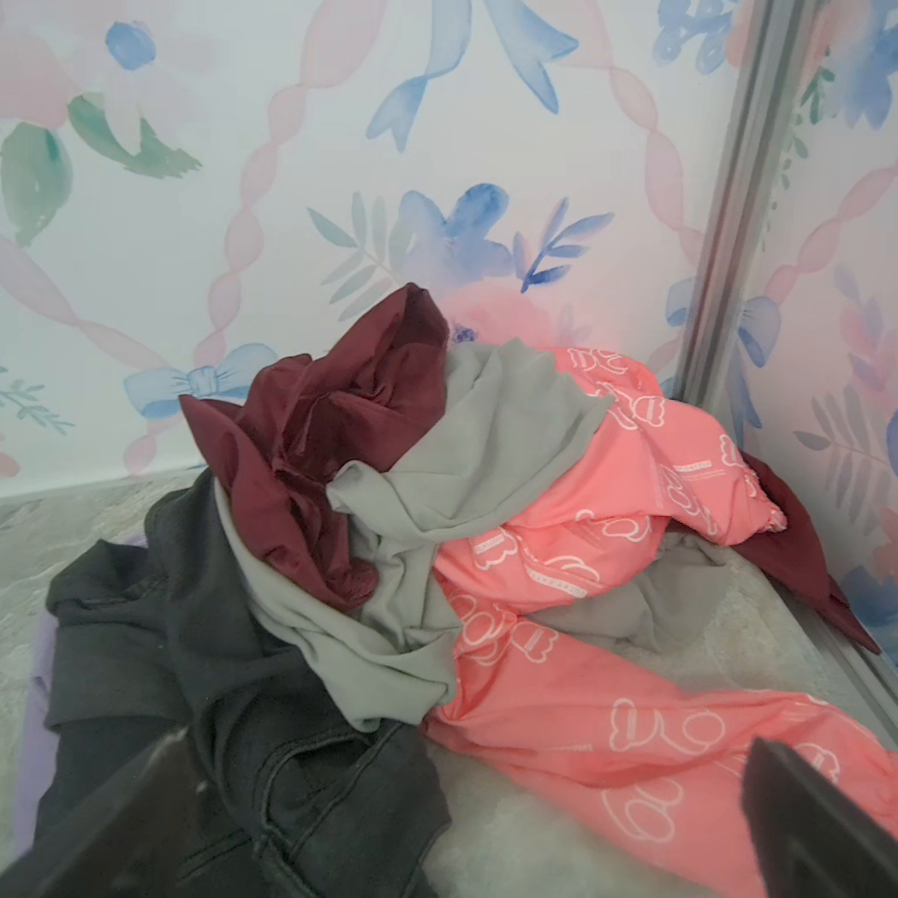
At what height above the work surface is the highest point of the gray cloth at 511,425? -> approximately 0.170 m
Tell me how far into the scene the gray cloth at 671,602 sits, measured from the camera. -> approximately 0.423 m
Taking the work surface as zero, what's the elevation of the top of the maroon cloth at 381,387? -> approximately 0.207 m
